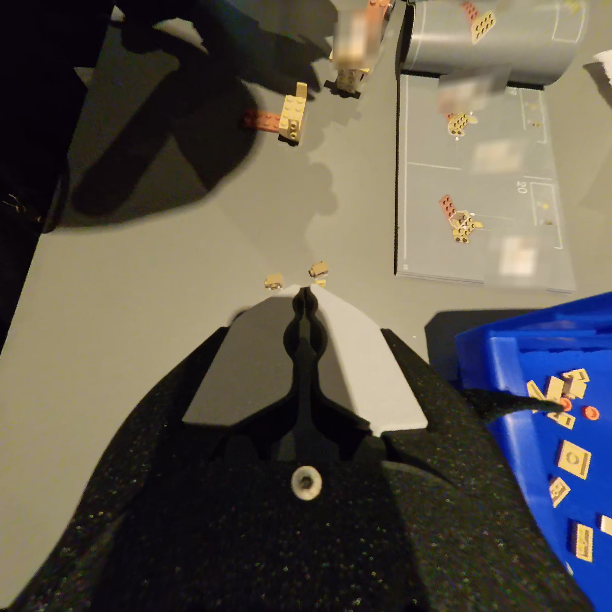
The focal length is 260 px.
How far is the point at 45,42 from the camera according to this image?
0.184 meters

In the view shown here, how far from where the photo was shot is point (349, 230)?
18.9 centimetres

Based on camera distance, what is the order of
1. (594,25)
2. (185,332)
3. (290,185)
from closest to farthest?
1. (185,332)
2. (290,185)
3. (594,25)

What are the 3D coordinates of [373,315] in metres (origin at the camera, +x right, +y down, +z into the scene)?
(0.045, 0.006, 0.174)

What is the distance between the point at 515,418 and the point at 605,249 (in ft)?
0.592

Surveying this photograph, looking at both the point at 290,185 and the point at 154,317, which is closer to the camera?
the point at 154,317

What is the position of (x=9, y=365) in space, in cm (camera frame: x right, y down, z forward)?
(-18.1, 3.6, 15.7)

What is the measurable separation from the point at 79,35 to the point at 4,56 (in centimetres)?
8.2

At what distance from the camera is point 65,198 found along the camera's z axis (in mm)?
186

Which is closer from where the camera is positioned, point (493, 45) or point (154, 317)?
point (154, 317)

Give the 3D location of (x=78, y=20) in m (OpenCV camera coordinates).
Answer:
(-0.183, -0.230, 0.206)

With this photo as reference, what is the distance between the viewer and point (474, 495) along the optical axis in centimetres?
5.2

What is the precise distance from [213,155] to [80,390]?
0.609 feet

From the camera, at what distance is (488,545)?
0.139 ft

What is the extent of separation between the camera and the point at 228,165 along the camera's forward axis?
19.8 centimetres

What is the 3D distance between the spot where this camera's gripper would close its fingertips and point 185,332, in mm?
86

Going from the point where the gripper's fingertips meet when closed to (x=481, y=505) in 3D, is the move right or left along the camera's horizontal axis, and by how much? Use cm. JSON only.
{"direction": "right", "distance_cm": 3.4}

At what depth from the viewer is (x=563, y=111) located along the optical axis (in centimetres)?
22.3

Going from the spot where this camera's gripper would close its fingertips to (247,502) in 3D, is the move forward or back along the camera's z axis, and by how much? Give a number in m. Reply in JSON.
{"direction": "back", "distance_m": 0.097}

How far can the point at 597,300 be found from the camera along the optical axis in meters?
0.086

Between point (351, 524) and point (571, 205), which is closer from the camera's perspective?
point (351, 524)

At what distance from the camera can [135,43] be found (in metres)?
0.225

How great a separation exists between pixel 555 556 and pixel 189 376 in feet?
0.284

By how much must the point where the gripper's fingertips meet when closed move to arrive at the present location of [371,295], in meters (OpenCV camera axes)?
(0.045, 0.002, 0.033)

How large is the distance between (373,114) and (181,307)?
0.716ft

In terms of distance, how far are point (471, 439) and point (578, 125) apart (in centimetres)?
31.2

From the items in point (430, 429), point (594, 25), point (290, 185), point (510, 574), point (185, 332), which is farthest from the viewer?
point (594, 25)
